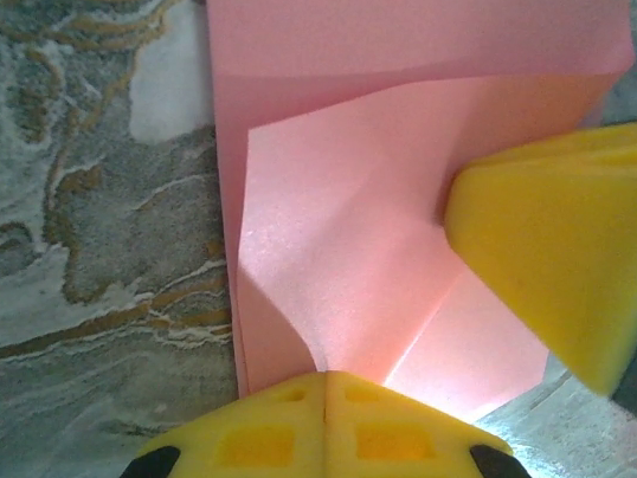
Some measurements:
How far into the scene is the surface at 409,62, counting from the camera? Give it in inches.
It's about 3.0 inches away.
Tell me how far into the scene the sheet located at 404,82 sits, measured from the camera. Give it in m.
Depth: 0.077 metres.
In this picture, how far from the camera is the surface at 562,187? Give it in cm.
About 7.0 centimetres.
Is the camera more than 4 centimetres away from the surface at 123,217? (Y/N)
Y
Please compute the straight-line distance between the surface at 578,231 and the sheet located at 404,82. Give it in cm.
Somewhere around 3.6 centimetres.
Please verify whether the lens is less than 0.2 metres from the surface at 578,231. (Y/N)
Y
